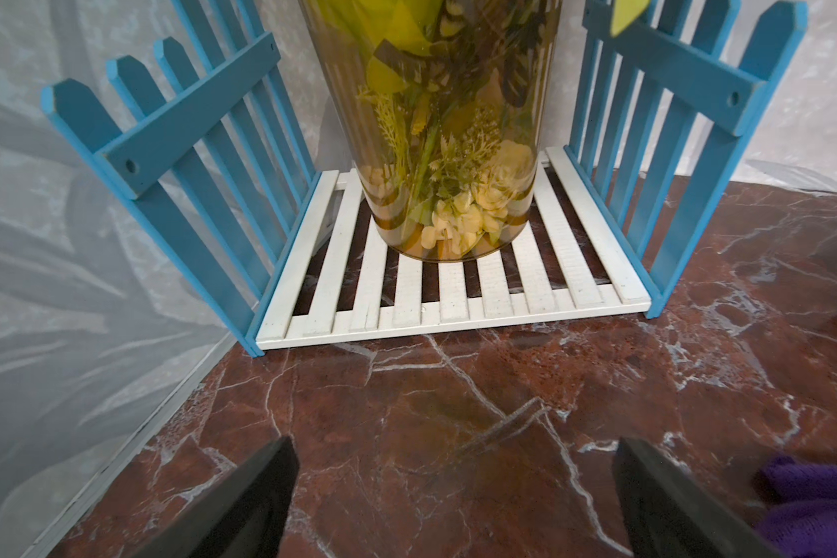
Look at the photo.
[INFO] the cloth at pixel (820, 521) relative offset (hand frame): 145 mm to the right, then 56 mm down, then 13 mm forward.
